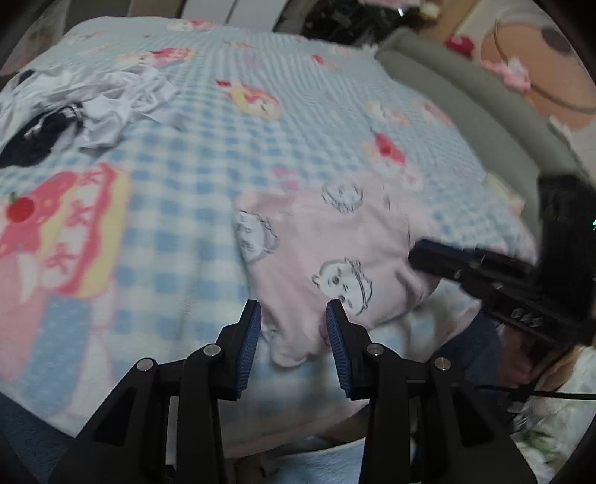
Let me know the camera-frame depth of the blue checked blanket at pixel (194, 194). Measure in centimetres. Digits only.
17.0
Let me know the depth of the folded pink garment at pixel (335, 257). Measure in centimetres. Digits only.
15.6
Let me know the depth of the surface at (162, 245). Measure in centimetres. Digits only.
13.5
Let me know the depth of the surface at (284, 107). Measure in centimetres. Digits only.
34.9
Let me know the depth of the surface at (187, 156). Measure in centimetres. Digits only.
18.9
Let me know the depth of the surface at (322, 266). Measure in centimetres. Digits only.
15.2
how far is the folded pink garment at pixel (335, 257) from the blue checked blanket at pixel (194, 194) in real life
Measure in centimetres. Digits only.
12.1
